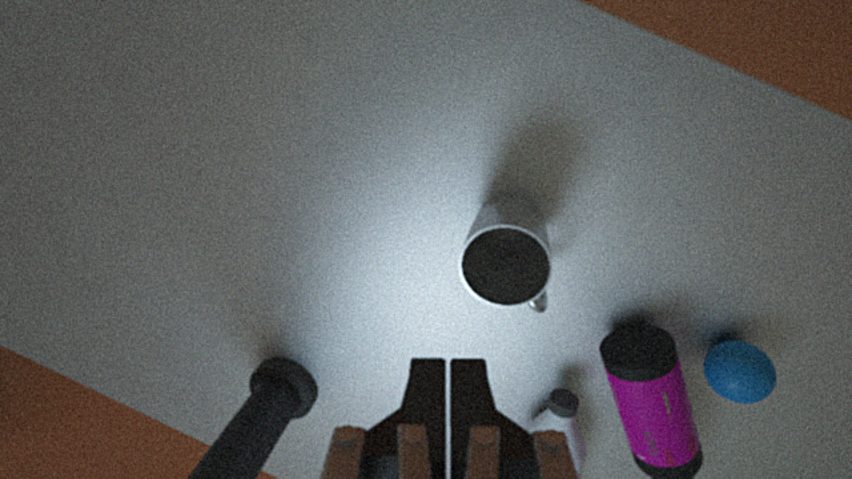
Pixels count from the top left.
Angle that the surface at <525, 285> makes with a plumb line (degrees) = 1
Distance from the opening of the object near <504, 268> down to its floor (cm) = 9
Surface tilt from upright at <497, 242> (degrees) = 89
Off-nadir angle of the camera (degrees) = 27
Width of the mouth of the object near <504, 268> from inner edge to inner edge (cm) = 7
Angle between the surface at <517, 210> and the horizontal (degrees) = 88
